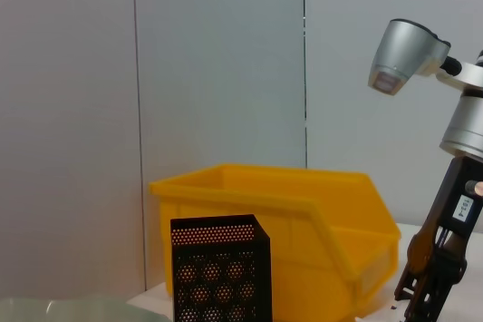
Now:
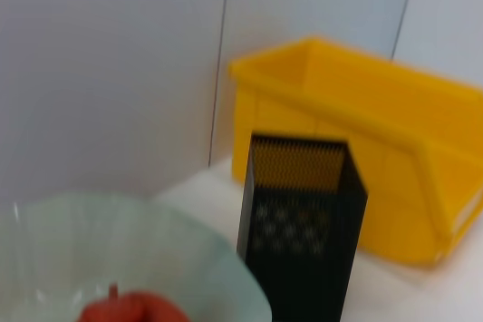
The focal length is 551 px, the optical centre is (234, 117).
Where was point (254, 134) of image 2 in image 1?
[172, 220]
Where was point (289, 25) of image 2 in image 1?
[202, 154]
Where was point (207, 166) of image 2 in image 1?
[144, 291]
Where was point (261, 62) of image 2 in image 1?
[179, 179]
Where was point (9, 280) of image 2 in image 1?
out of view
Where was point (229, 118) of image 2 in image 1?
[159, 240]
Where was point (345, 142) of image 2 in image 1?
[251, 216]
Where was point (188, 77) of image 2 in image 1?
[114, 198]
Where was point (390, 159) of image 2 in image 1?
[293, 227]
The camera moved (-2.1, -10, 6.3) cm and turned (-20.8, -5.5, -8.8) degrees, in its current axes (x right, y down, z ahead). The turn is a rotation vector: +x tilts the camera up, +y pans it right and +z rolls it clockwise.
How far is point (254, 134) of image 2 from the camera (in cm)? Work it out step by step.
In image 1: (172, 220)
Lens distortion: small
Corrected for the turn = (172, 220) rotated by (20.8, 5.5, 8.8) degrees = (226, 12)
Parallax in y = 12 - 134 = -122 px
Pixels from centre = 12 - 117 = -105 px
Depth = (focal length * move down - pixels from centre * move ahead) / parallax = (551 * (-10) - (-105) * 6.3) / (-122) = (-5510 - (-661.5)) / (-122) = -4848.5 / (-122) = 39.7 cm
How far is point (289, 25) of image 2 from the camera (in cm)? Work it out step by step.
In image 1: (202, 154)
Lens distortion: small
Corrected for the turn = (202, 154) rotated by (20.8, 5.5, 8.8) degrees = (266, -52)
Parallax in y = -52 - 25 = -77 px
Pixels from centre = -52 - 117 = -169 px
Depth = (focal length * move down - pixels from centre * move ahead) / parallax = (551 * (-10) - (-169) * 6.3) / (-77) = (-5510 - (-1064.7)) / (-77) = -4445.3 / (-77) = 57.7 cm
